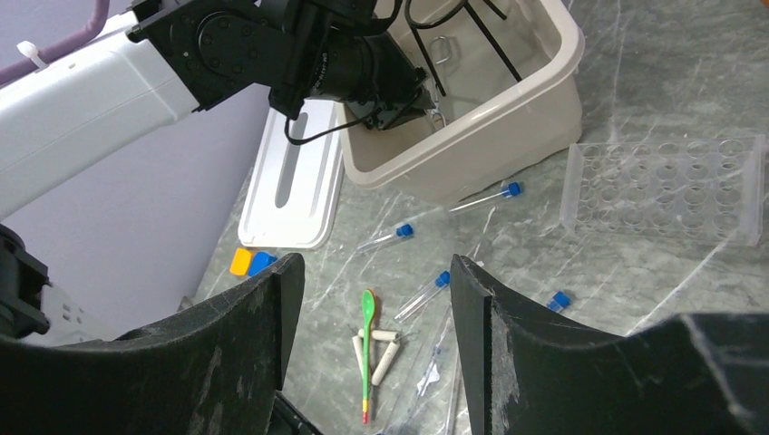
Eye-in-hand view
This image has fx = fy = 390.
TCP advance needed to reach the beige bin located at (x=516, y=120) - 18 cm.
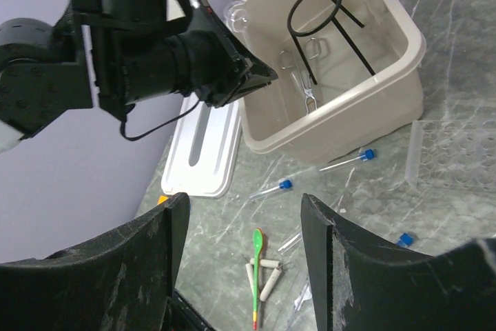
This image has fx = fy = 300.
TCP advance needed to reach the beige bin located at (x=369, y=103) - 17 cm.
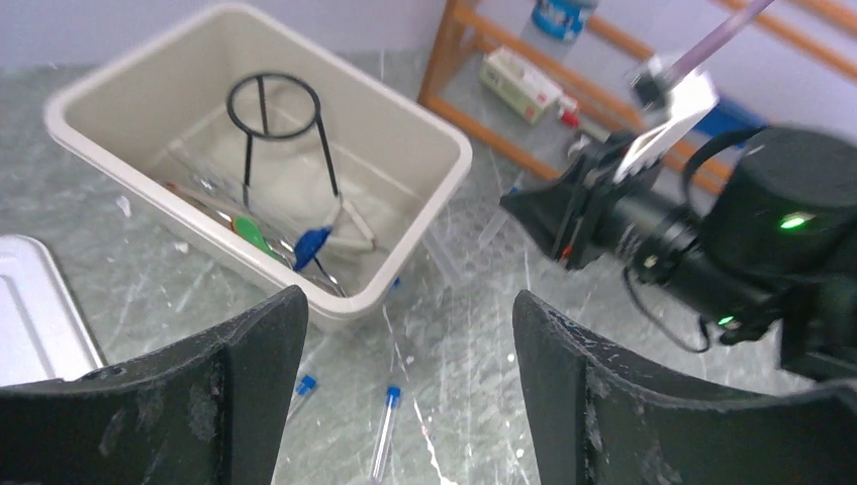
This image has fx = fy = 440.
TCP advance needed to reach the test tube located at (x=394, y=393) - 7 cm.
